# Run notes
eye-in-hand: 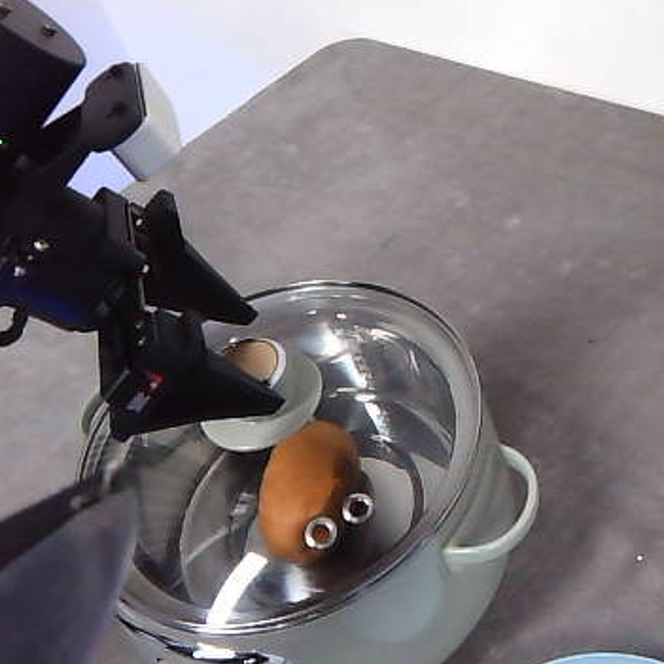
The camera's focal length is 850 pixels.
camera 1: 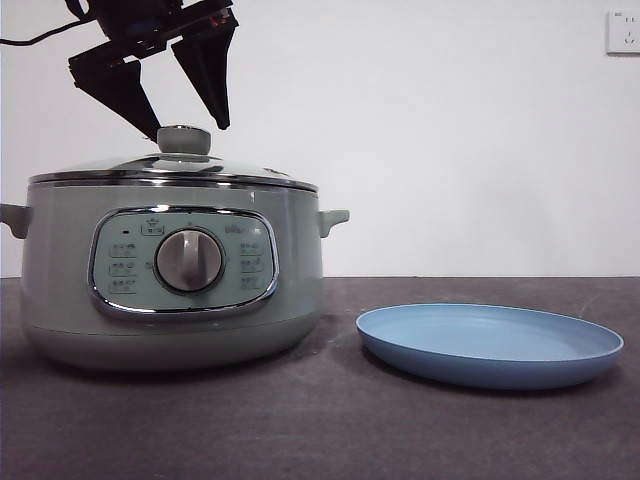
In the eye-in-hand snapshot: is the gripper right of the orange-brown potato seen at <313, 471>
yes
